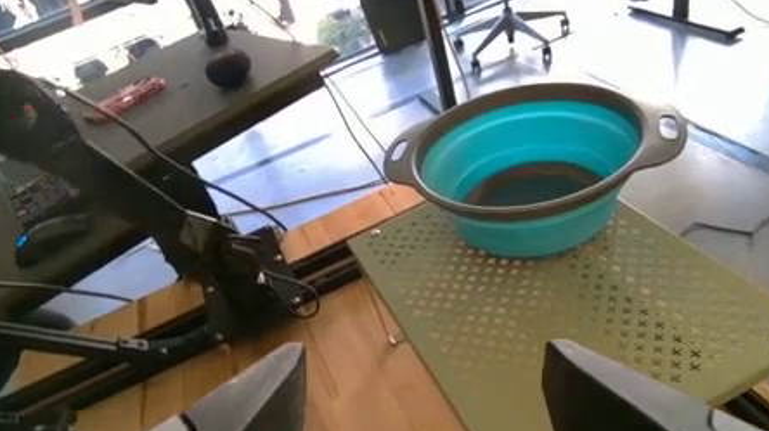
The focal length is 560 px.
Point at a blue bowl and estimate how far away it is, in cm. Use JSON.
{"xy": [549, 142], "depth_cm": 54.5}
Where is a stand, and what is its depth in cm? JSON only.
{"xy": [710, 30], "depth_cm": 285.2}
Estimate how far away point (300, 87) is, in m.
1.040
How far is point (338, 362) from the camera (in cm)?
66.1
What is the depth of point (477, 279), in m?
0.476
